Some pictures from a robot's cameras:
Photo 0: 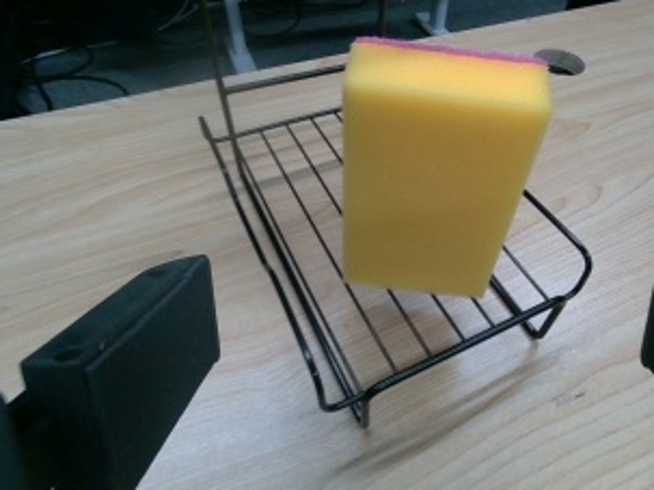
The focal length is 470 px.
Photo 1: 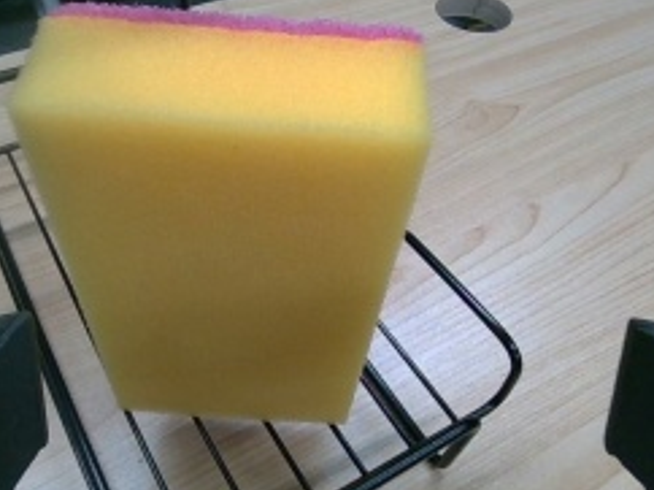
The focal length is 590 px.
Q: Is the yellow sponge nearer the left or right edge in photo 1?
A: left
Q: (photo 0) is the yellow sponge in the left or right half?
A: right
